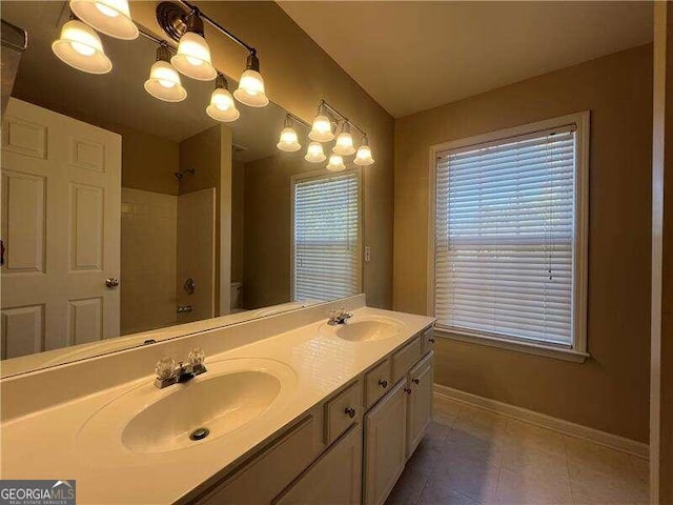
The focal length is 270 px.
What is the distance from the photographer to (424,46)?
1.61m

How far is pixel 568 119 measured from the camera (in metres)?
1.71

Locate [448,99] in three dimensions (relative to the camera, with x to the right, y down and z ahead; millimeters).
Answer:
(880, -1202, 2115)

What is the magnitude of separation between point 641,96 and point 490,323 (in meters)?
1.60

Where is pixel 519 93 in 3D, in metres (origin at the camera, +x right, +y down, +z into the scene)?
(1.28, -1.11, 1.88)

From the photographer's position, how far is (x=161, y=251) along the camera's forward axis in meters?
0.95

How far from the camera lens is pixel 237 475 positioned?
54cm

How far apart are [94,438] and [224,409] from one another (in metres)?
0.35

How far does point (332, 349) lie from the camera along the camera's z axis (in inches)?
43.7

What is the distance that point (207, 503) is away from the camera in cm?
49

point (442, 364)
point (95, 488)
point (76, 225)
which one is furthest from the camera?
point (442, 364)

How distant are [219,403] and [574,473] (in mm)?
1897

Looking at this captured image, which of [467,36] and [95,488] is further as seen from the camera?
[467,36]

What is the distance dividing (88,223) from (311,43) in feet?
4.92

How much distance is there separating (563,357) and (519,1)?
6.68 ft

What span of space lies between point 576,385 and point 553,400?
179 mm

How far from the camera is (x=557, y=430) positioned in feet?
5.85

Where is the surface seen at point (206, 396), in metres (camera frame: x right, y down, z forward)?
(-0.41, 0.45, 0.84)

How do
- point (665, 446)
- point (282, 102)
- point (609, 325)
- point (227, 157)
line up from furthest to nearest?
1. point (609, 325)
2. point (282, 102)
3. point (227, 157)
4. point (665, 446)

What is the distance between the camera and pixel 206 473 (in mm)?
481

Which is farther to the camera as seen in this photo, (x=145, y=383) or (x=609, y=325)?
(x=609, y=325)

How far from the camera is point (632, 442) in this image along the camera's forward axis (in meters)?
1.58
